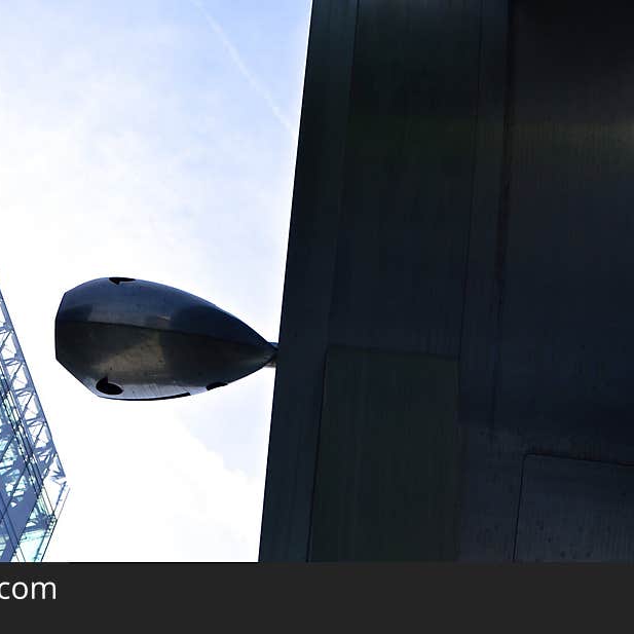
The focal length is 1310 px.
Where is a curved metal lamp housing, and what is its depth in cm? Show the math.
Position in the image: (152, 341)
Edge pixels: (56, 327), (273, 358)
Size in pixels = √((273 - 56)² + (358 - 327)²) = 219 px
Physical size ≈ 75.0 cm
Depth = focal length × physical size / size in pixels = 1310 × 75.0 / 219 = 448.6 cm
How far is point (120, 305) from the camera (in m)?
4.426
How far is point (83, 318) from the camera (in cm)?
450.5
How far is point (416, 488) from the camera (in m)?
3.425
